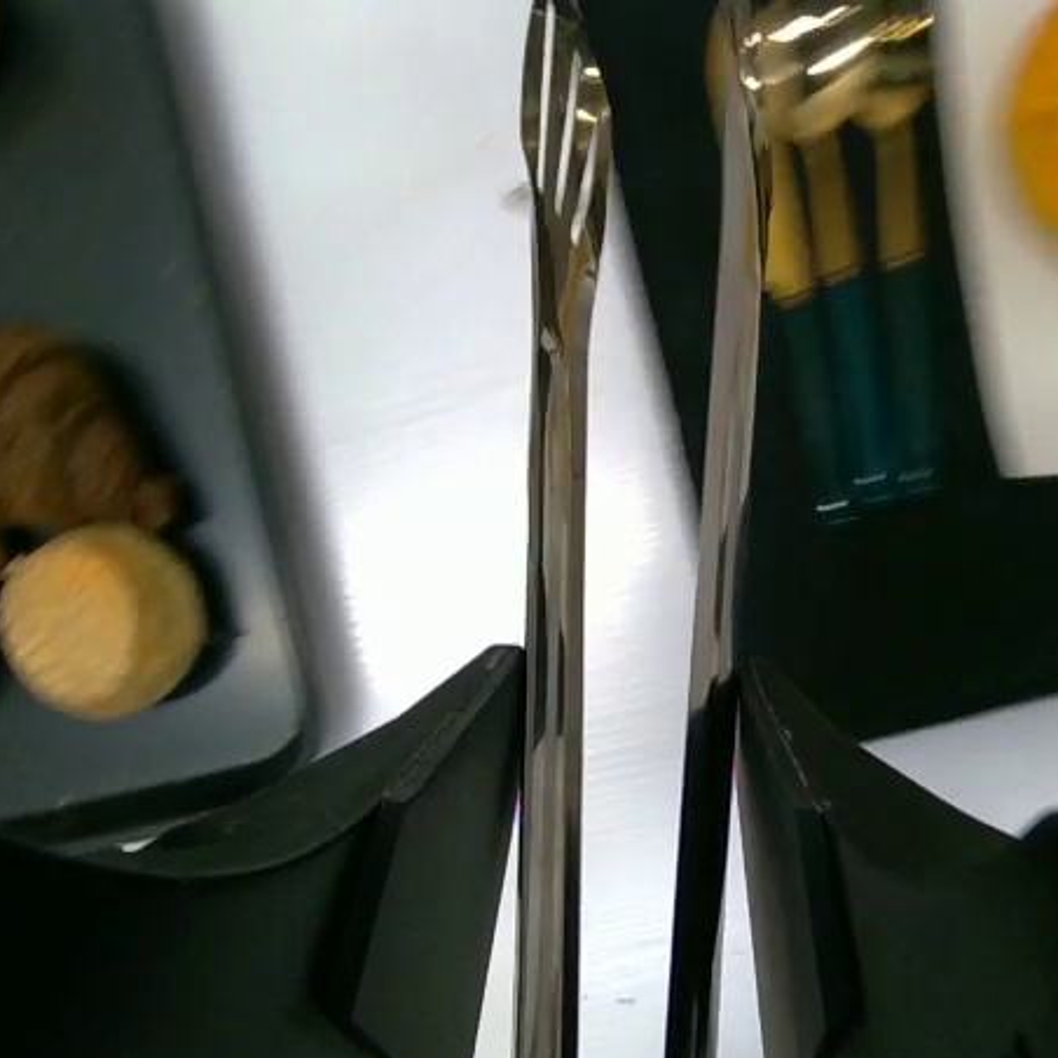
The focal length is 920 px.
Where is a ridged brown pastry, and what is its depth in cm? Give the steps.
Position in the image: (104, 607)
Endpoints: (72, 532), (132, 712)
Span in the image = sqrt((132 - 72)**2 + (712 - 532)**2) = 190 px
Real span ~ 6.5 cm
Depth = focal length * real span / span in the image = 920 * 6.5 / 190 = 31.5 cm
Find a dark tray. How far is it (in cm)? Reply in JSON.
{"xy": [57, 211], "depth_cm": 34.2}
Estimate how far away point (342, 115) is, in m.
0.340
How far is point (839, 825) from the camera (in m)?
0.079
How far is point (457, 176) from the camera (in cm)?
33.9
